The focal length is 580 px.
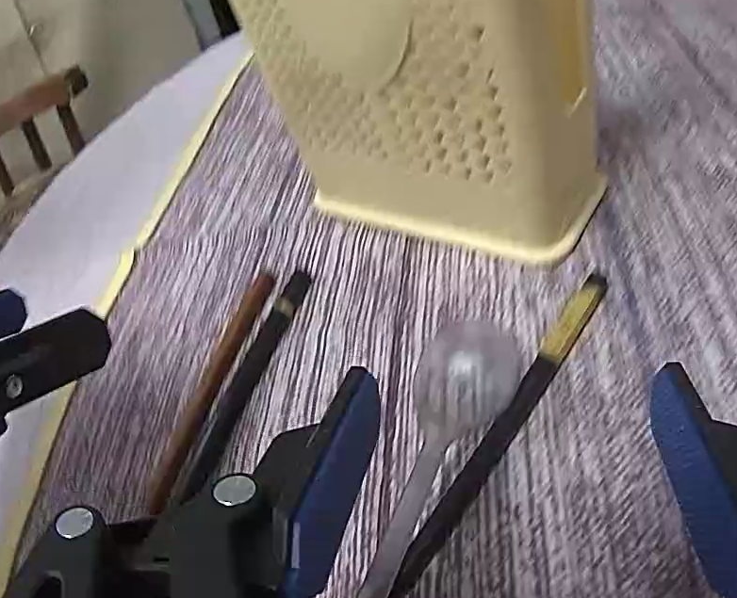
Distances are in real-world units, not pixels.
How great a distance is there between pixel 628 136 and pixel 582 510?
0.607 ft

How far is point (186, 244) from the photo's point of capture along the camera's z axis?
299 millimetres

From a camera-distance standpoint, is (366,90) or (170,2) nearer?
(366,90)

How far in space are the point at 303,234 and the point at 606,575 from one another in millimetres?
197

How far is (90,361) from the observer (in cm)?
15.9

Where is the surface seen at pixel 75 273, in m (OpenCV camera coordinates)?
(-0.180, -0.010, 0.321)

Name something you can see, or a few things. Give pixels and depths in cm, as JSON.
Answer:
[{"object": "metal spoon", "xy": [461, 373], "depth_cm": 18.9}]

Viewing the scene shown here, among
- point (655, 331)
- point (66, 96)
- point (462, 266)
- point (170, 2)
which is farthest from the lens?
point (170, 2)

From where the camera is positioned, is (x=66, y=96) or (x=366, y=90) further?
(x=66, y=96)

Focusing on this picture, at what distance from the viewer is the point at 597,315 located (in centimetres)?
18.8

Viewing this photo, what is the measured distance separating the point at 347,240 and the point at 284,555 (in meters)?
0.193

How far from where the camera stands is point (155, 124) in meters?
0.438

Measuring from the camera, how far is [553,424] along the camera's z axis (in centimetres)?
16.7

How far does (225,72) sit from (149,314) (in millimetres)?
276

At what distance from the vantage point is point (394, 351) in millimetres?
208

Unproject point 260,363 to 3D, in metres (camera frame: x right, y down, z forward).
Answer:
(-0.042, 0.025, 0.222)

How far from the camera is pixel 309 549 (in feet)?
0.267

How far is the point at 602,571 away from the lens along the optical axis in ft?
0.433
